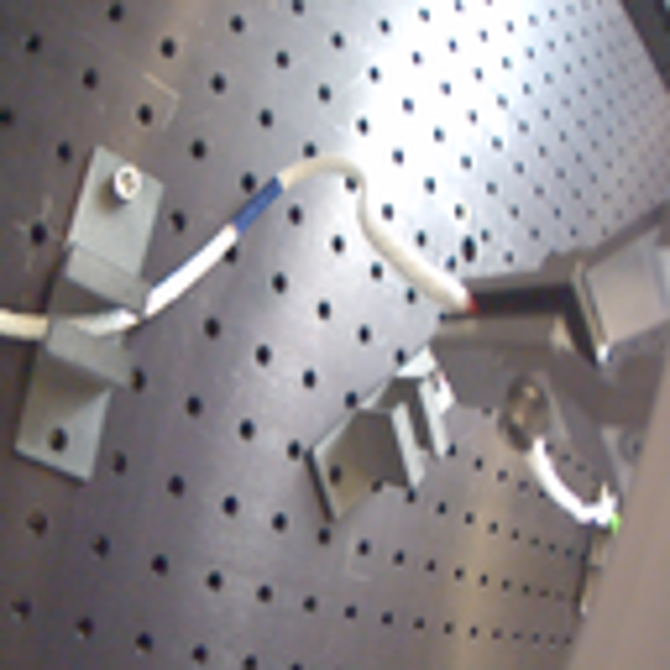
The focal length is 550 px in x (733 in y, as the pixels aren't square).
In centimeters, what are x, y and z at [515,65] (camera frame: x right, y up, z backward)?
(12.0, 14.1, -34.6)

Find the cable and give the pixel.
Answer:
[369, 222]

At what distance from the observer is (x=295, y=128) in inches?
9.52

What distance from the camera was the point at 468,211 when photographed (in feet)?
1.021

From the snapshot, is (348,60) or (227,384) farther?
(348,60)

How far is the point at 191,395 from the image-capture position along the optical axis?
0.695 feet

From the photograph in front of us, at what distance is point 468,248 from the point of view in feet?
1.046

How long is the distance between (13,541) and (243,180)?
147mm

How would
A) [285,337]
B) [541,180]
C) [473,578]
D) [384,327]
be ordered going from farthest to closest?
[541,180], [473,578], [384,327], [285,337]

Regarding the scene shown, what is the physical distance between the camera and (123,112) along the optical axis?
19.5 cm

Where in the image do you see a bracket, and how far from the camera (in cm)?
[102,238], 18.8 cm

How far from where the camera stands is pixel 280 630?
0.763 ft

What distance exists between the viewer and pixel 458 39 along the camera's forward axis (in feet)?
1.020

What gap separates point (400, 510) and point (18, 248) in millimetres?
200

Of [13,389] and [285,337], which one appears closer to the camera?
[13,389]

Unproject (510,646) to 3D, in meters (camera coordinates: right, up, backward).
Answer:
(0.114, -0.155, -0.335)

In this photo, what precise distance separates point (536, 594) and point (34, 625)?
314mm

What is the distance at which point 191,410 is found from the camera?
0.733 ft

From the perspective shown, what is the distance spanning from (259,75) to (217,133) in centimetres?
3.0
